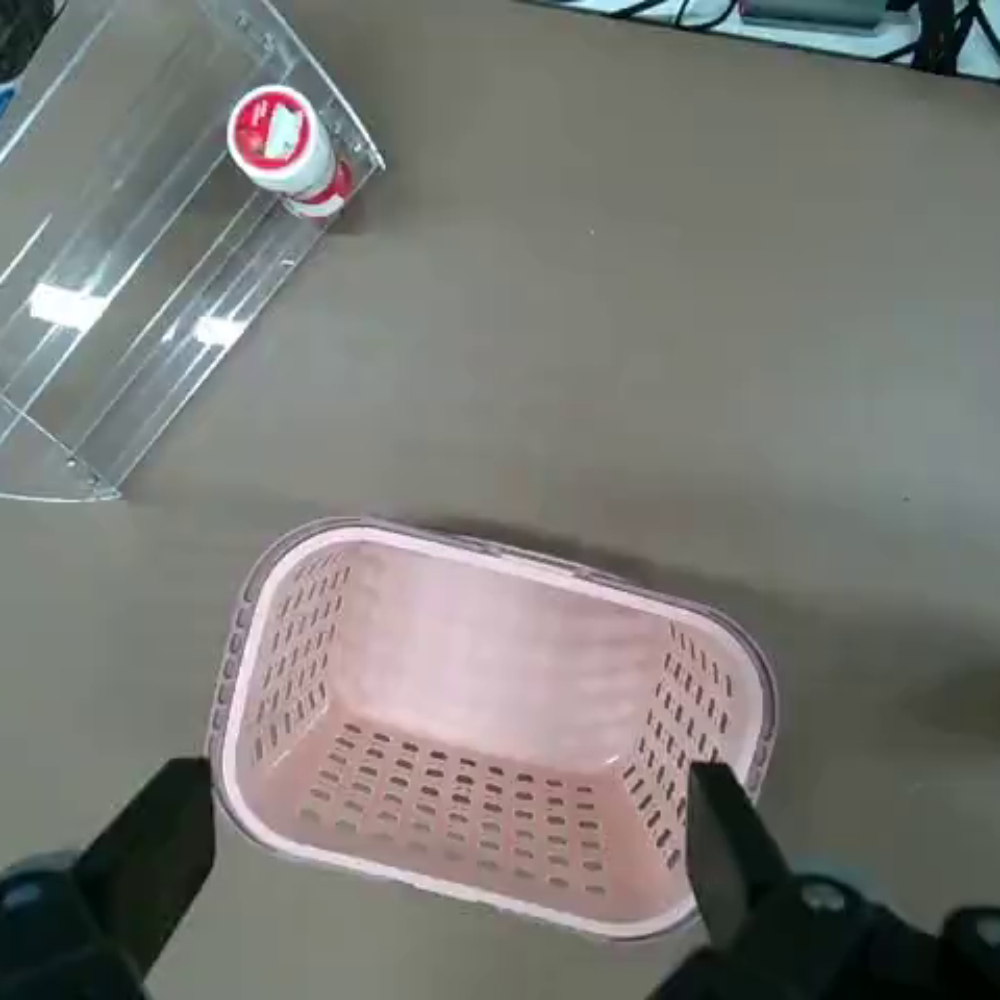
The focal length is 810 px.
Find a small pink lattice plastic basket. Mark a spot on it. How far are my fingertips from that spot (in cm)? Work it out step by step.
Where the fingertips would meet: pixel (454, 774), depth ≈ 15.6 cm
Small pink lattice plastic basket: pixel (455, 717), depth ≈ 61.0 cm
Forward = object depth − fingertip depth = 61.0 − 15.6 = 45.4 cm
Right of the fingertips ≈ -2.4 cm
Down from the fingertips ≈ 10.5 cm
Distance = √(forward² + right² + down²) = √(45.4² + (-2.4)² + 10.5²) = 46.7 cm
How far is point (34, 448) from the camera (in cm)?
60.0
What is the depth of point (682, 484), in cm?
59.9
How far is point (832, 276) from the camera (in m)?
0.581
